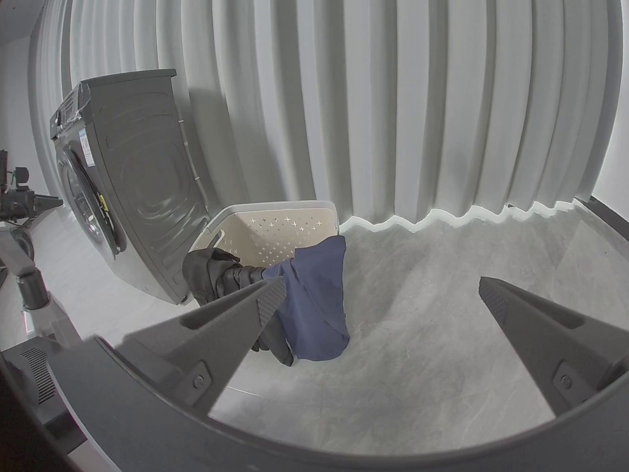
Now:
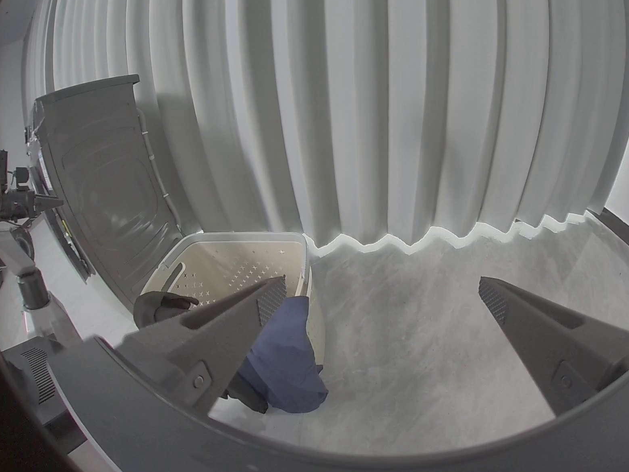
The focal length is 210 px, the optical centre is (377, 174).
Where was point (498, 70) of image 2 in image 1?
[488, 73]
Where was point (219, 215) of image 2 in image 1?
[243, 199]
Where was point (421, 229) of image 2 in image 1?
[423, 210]
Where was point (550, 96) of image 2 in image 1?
[534, 94]
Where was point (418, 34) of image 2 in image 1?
[422, 44]
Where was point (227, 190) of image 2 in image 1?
[252, 175]
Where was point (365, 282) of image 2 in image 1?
[376, 253]
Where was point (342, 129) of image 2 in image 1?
[357, 121]
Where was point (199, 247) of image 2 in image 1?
[236, 217]
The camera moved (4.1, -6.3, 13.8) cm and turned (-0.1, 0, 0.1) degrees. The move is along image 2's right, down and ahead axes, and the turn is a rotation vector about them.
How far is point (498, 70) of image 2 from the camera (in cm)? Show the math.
In image 1: (488, 73)
Lens distortion: too large to triangulate
Depth ≈ 61.3 cm
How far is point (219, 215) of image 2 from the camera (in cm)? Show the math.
In image 1: (243, 199)
Lens distortion: too large to triangulate
Depth ≈ 86.3 cm
